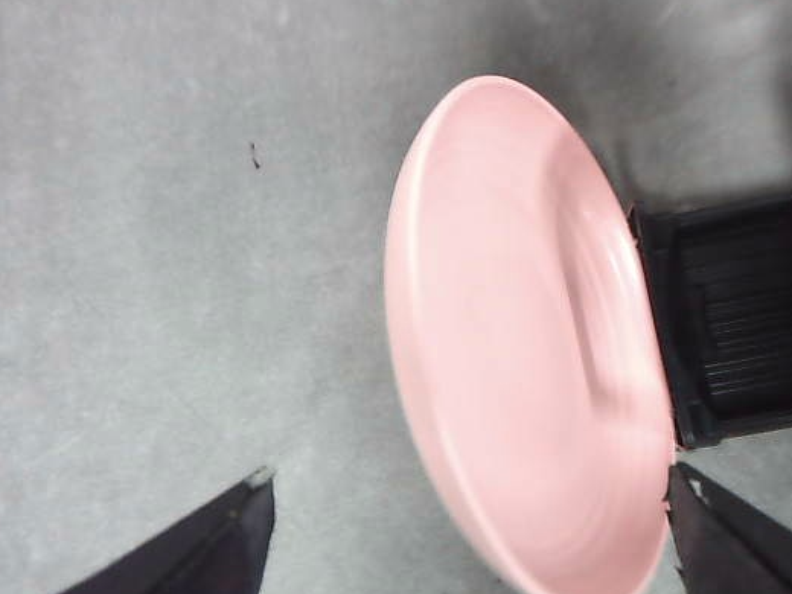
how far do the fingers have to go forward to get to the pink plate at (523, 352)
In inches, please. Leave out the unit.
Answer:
5.7
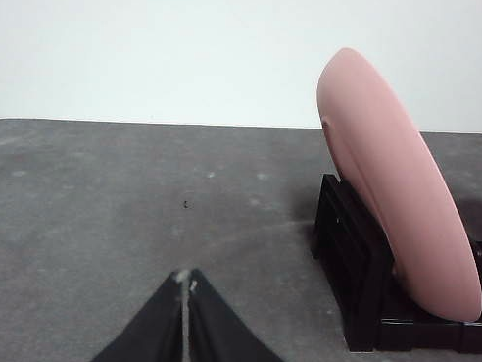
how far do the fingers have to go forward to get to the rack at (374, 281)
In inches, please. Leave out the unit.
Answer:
5.3
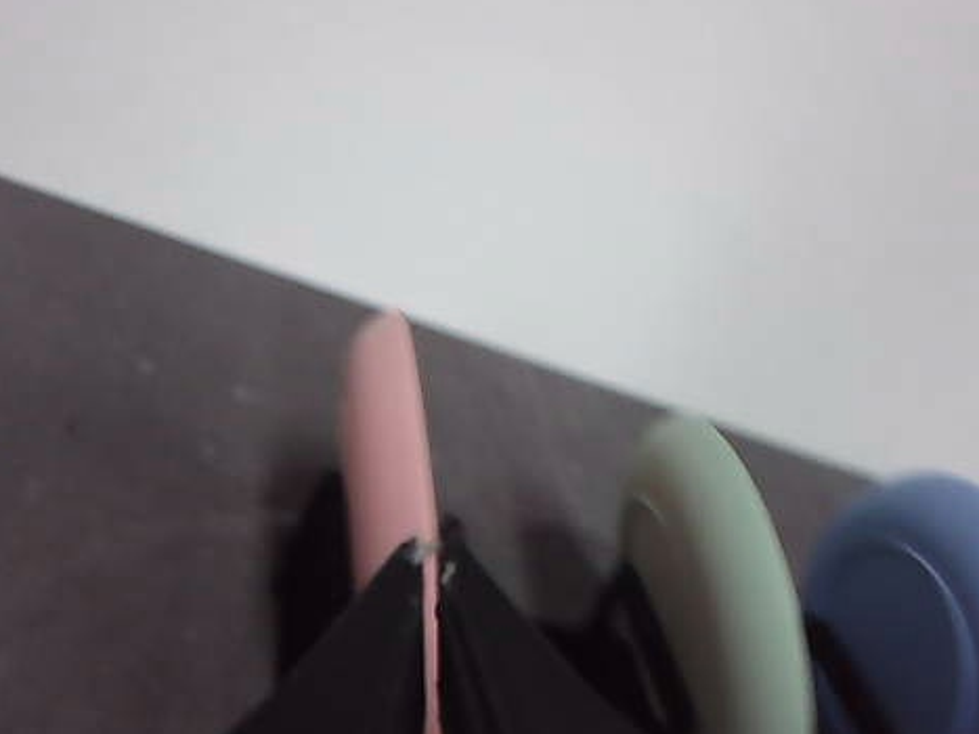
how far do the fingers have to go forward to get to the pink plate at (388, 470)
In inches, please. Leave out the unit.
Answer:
7.5
